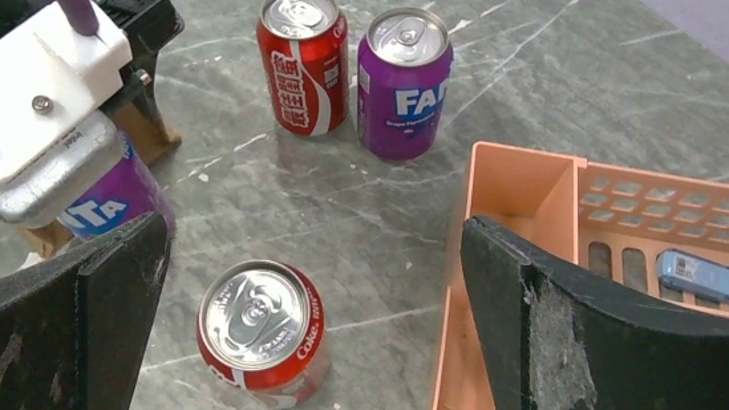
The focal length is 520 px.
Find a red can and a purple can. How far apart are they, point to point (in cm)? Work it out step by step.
Red can: at (302, 31), depth: about 34.8 cm
Purple can: at (405, 55), depth: about 33.8 cm
Offset in the image plane: about 7.0 cm
Depth offset = 34.8 - 33.8 = 1.0 cm
Distance = sqrt(offset in the image plane^2 + depth offset^2) = sqrt(7.0^2 + 1.0^2) = 7.1 cm
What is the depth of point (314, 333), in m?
0.25
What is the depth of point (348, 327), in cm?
36.0
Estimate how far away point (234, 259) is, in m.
0.39
